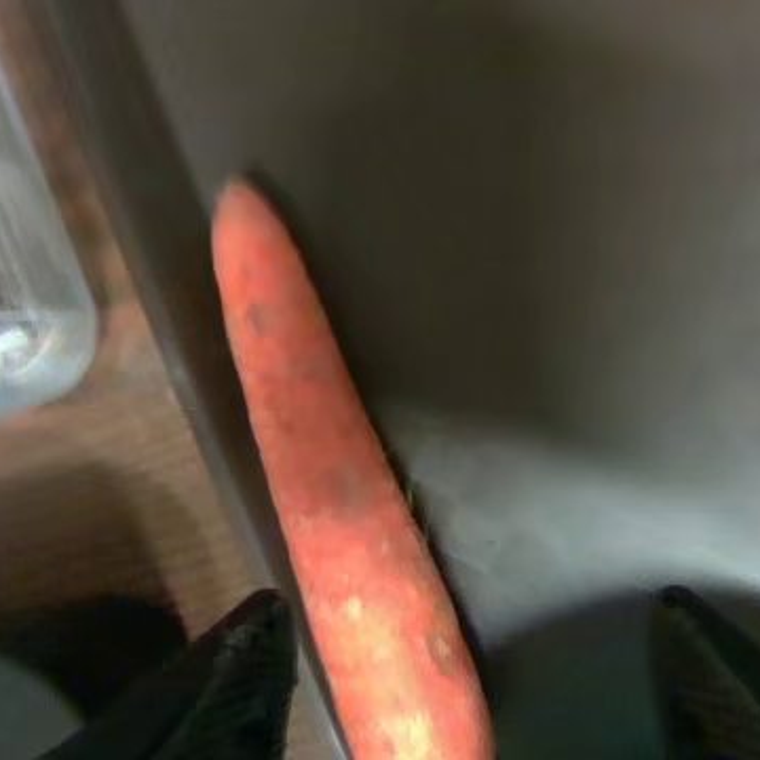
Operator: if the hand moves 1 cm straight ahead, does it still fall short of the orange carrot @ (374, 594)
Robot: yes
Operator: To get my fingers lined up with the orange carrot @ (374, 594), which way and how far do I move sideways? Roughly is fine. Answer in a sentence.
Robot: Taken left-right from the claw, the orange carrot @ (374, 594) is located 2 cm to the left.
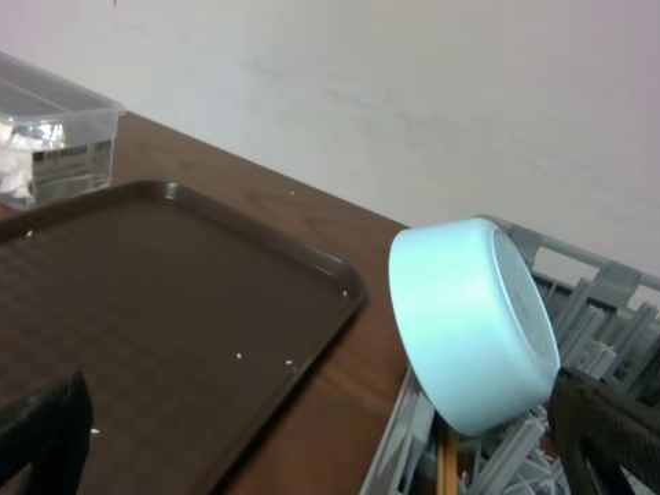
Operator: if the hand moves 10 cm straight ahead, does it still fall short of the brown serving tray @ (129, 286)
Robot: yes
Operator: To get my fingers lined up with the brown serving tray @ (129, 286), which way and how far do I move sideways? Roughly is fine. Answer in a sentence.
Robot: Taken left-right from the claw, the brown serving tray @ (129, 286) is located 16 cm to the left.
